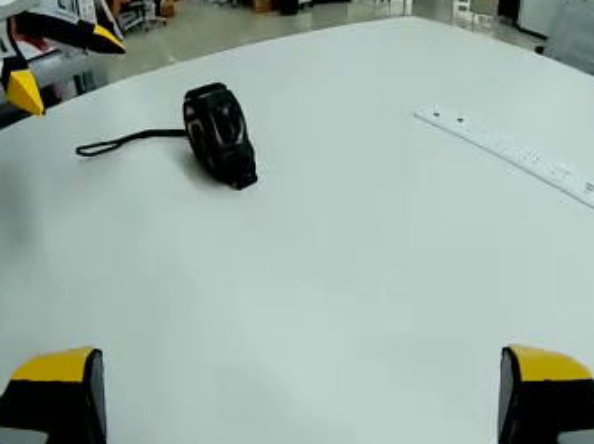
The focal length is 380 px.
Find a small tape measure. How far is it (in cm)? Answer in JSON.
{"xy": [216, 132], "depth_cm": 35.0}
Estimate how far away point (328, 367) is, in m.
0.218
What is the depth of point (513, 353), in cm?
9.4
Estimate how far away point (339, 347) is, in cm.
23.0
